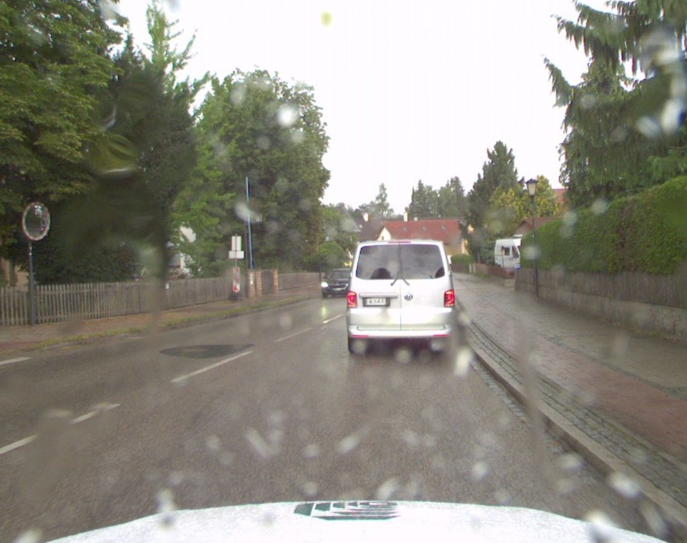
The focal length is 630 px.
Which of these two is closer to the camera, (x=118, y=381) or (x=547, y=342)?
(x=118, y=381)

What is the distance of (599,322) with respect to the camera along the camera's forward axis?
43.3ft

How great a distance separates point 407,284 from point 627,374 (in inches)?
146

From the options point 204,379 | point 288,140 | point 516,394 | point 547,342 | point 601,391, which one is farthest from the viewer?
point 288,140

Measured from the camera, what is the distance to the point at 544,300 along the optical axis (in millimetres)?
20825

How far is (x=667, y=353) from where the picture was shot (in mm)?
8765

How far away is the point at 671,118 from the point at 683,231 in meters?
4.92

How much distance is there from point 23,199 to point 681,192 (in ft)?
48.4

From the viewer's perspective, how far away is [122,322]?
16.7m

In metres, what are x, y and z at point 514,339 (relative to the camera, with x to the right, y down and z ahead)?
(3.07, 1.21, 11.45)

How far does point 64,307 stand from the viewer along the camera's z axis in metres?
16.9

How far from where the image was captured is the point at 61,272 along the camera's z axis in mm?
18099

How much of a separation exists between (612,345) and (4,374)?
30.1ft

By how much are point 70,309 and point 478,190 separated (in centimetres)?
4274

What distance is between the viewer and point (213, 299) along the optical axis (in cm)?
2610

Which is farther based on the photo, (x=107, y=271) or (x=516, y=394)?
(x=107, y=271)

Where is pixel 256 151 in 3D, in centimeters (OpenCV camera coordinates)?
(-516, -693, 3660)

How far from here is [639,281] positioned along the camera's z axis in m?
11.9

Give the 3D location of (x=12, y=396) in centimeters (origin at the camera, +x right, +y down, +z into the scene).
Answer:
(-397, 148, 749)

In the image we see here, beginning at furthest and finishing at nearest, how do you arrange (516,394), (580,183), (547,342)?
1. (580,183)
2. (547,342)
3. (516,394)

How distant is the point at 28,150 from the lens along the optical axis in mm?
13851

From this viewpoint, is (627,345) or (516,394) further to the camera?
(627,345)

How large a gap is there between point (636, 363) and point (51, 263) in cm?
1532
